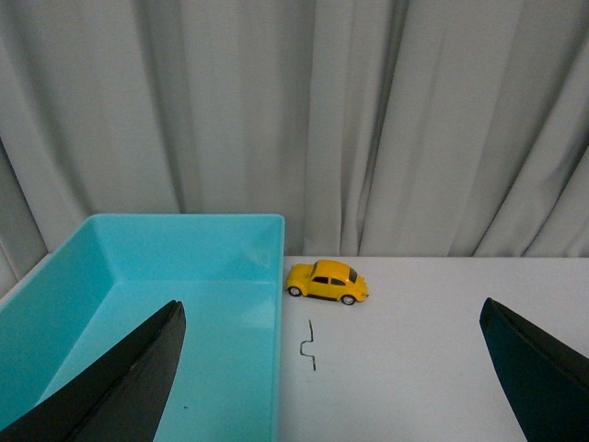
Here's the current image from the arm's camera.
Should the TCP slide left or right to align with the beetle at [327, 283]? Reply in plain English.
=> Right, I think.
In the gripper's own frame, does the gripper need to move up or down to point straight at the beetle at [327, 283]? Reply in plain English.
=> You'd move down.
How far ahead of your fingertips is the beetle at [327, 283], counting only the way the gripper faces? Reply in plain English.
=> 11.2 inches or so.
